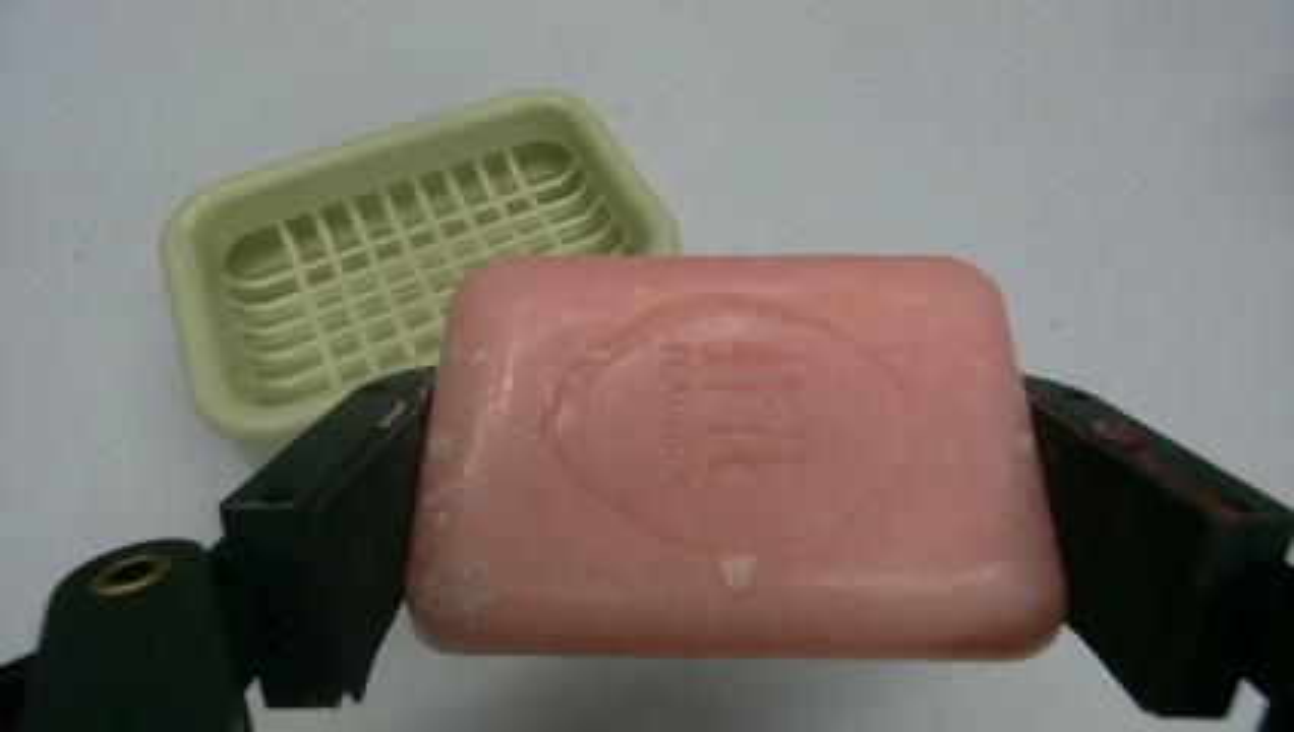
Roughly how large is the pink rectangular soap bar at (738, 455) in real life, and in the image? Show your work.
Real span ≈ 7.0 cm
Endpoints: (425, 455), (1036, 455)
Apparent span = 1036 − 425 = 611 px
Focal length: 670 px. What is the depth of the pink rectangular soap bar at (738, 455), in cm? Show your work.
Depth = focal length × real span ÷ apparent span = 670 × 7.0 ÷ 611 = 7.7 cm
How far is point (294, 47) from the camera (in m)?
0.258
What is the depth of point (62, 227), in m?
0.208
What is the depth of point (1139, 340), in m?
0.202
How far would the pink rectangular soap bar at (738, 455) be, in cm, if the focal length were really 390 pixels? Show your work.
Depth = focal length × real span ÷ apparent span = 390 × 7.0 ÷ 611 = 4.5 cm
